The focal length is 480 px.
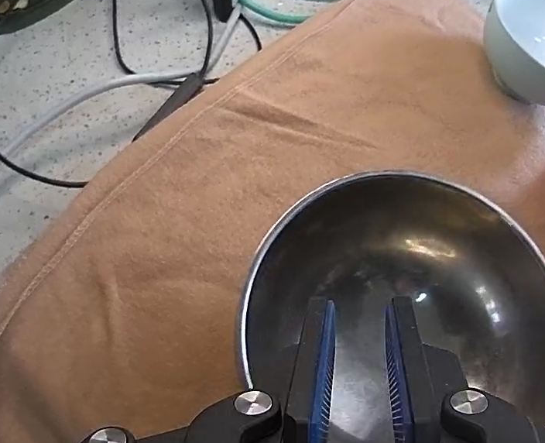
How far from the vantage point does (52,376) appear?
21.3 cm

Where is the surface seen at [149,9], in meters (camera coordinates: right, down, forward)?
(-0.106, -0.168, 0.352)

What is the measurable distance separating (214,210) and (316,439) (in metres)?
0.19

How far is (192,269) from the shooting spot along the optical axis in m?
0.24

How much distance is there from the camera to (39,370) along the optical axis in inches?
8.38

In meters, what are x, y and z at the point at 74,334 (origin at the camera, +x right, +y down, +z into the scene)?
(-0.101, 0.057, 0.222)

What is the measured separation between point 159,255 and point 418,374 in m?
0.18

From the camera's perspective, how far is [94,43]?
331 mm

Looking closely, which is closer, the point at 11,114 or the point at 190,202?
the point at 190,202

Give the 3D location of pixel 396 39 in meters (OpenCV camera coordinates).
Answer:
(0.090, -0.137, 0.328)

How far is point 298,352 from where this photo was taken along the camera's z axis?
0.10m

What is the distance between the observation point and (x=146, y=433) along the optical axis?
21.0 centimetres

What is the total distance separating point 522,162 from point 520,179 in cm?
1.6

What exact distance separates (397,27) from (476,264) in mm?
220

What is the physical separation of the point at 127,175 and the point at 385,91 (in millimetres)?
176

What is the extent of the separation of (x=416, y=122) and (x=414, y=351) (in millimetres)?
237

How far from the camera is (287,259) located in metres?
0.19

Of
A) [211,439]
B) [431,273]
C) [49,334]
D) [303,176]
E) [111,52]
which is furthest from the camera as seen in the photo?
[111,52]

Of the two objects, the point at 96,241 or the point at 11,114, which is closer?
the point at 96,241

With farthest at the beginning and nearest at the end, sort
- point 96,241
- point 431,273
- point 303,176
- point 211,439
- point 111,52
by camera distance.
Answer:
1. point 111,52
2. point 303,176
3. point 96,241
4. point 431,273
5. point 211,439

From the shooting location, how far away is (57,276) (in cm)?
22.9

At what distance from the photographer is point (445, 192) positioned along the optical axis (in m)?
0.19

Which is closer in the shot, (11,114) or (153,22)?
(11,114)
